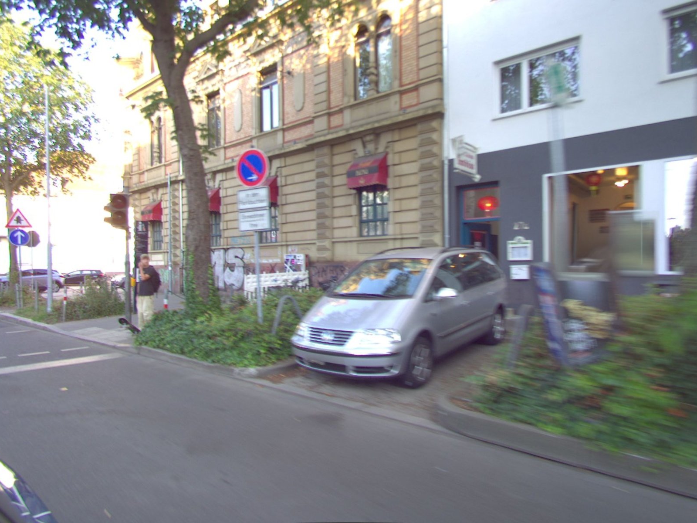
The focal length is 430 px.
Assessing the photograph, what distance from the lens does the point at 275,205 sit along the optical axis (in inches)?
630

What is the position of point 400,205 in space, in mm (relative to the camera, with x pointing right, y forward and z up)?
(1459, 11982, 1520)

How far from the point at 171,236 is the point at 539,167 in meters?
15.9

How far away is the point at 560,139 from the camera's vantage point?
3.93 metres

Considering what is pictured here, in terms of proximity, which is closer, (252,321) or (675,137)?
(252,321)

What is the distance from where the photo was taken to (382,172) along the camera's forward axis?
475 inches

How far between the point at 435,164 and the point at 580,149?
3.38m

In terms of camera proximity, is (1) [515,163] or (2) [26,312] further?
(2) [26,312]

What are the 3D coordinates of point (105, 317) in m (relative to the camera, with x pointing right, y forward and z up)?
(-7.31, 13.12, -1.62)

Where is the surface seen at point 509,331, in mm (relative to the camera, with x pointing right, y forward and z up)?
(2948, 7957, -1256)

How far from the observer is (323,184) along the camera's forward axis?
13.7 meters

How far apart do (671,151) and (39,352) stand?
1256 centimetres

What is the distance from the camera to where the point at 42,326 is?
466 inches

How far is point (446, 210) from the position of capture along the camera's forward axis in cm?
1105

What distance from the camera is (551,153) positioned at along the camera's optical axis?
9.59 m

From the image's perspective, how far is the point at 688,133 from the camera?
8044 mm

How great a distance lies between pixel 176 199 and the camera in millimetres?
19512

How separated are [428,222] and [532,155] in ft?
9.49

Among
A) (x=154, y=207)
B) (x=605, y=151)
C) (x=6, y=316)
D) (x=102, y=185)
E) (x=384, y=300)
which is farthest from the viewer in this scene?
(x=102, y=185)

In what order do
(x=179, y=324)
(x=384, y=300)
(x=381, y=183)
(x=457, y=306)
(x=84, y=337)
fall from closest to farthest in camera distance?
(x=384, y=300)
(x=457, y=306)
(x=179, y=324)
(x=84, y=337)
(x=381, y=183)

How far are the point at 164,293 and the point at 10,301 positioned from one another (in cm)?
1293

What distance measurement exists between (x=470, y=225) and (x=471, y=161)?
5.57 feet
